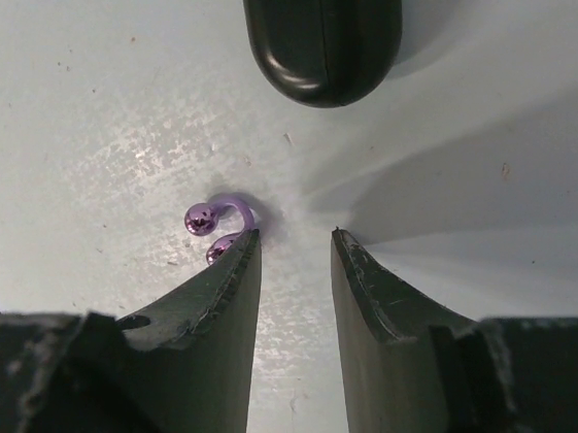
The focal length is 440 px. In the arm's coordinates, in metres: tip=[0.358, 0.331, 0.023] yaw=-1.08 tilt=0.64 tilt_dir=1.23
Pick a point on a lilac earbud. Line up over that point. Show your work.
Lilac earbud: pixel (201, 217)
Where the gripper would land: (307, 226)
Gap right in the picture ≈ -0.042 m
Gap up in the picture ≈ -0.004 m
Picture right, in the arm's axes = (cos(yaw), sin(yaw)) = (cos(-1.08), sin(-1.08)) = (0.471, -0.882)
Picture up, in the arm's axes = (-sin(yaw), cos(yaw)) = (0.882, 0.471)
Move = gap right * picture right + gap up * picture up = -0.042 * (0.471, -0.882) + (-0.004) * (0.882, 0.471) = (-0.023, 0.035) m
Goal = tip + move = (0.358, 0.331) + (-0.023, 0.035) = (0.335, 0.366) m
Distance to move = sqrt((-0.023)^2 + 0.035^2) = 0.042 m
Lined up before moving (within 0.02 m)? 0.042 >= 0.02, so no
